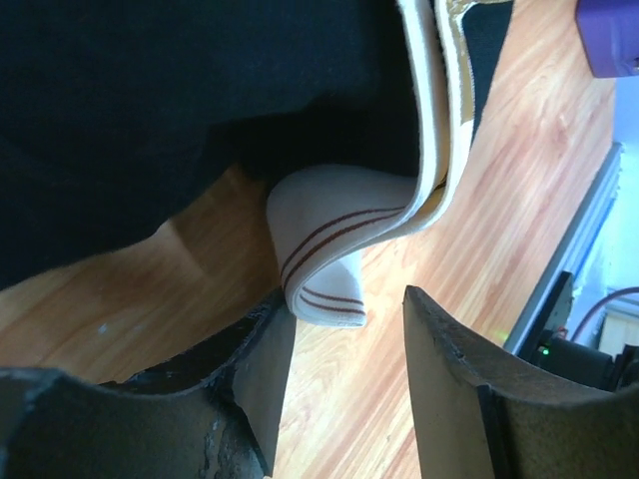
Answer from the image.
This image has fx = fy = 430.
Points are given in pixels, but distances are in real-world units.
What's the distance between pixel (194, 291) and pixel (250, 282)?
Around 2.0 centimetres
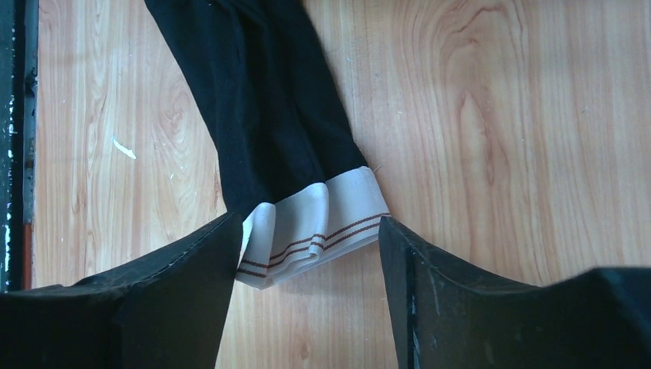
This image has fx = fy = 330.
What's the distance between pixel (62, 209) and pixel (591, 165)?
Around 36.8 centimetres
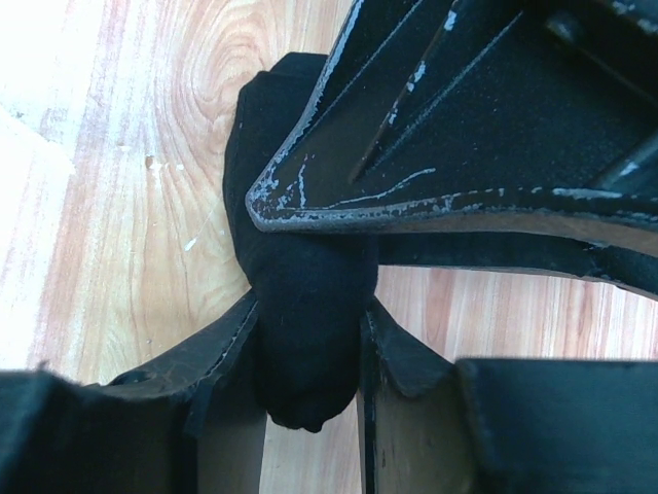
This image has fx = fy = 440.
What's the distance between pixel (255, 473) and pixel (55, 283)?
Around 7.8 centimetres
